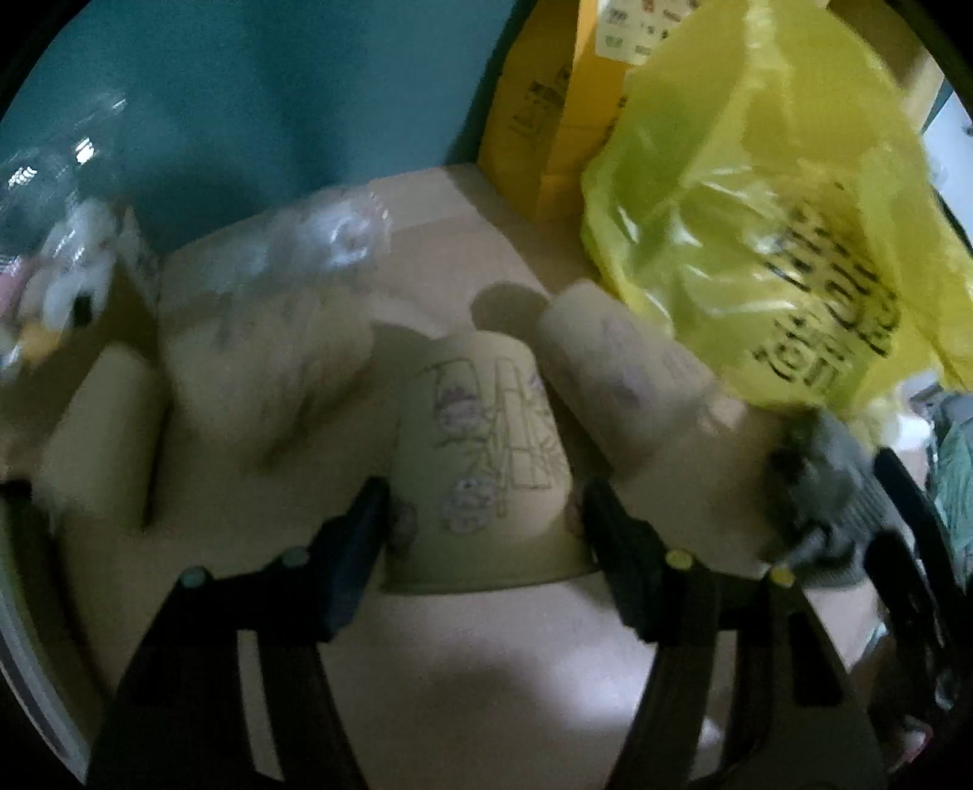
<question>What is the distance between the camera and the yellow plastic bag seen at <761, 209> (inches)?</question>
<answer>5.1 inches, roughly.</answer>
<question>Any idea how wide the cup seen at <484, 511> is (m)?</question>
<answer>It's about 0.050 meters across.</answer>
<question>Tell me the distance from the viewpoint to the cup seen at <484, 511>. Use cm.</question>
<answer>8.5 centimeters from the camera.</answer>
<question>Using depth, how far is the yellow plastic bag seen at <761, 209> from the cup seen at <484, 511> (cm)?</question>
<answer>18.6 centimeters</answer>
